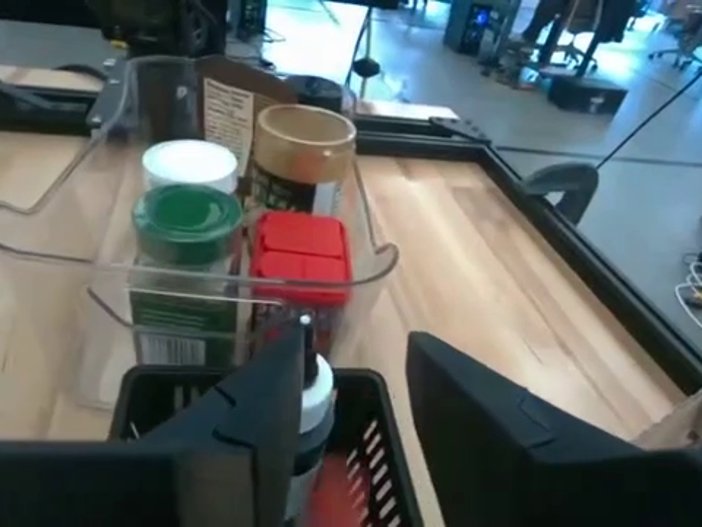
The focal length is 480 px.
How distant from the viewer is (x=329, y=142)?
0.265 metres

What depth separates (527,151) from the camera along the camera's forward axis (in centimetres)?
307.2

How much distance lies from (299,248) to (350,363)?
0.317 feet

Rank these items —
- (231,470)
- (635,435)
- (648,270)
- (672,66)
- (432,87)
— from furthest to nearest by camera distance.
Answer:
(672,66), (432,87), (648,270), (635,435), (231,470)

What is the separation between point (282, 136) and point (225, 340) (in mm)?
118

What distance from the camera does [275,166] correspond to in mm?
269

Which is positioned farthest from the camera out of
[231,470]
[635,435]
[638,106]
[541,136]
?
[638,106]

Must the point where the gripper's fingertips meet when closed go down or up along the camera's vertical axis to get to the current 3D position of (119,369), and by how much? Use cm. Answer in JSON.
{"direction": "down", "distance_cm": 3.1}

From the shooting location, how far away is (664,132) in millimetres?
3826

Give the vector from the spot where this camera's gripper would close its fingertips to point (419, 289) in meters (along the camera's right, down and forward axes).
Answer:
(0.048, 0.000, 0.257)

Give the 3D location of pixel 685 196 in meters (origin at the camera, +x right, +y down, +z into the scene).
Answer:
(1.940, -0.387, 2.884)

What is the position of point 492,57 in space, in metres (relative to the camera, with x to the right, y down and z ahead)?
(1.293, -1.895, 4.471)

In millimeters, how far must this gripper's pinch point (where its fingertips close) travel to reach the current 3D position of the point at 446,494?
36

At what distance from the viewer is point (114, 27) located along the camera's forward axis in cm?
42.3

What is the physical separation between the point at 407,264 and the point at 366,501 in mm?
215

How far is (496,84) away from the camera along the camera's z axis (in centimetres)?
423.5

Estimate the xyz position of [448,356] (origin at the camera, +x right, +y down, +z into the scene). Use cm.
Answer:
(1.8, 1.7, 9.0)

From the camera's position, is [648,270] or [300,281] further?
[648,270]

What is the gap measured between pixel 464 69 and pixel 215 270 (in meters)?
4.704

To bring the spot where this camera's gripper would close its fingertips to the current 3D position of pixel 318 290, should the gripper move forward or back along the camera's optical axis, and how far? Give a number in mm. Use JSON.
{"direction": "forward", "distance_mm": 94}

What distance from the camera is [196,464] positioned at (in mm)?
40

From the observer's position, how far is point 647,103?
445.6 centimetres

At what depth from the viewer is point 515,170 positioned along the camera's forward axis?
0.532 metres

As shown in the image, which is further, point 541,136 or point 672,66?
point 672,66

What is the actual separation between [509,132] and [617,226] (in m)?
1.164

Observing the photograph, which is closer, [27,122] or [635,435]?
[635,435]

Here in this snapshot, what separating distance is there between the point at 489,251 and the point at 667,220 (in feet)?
8.701
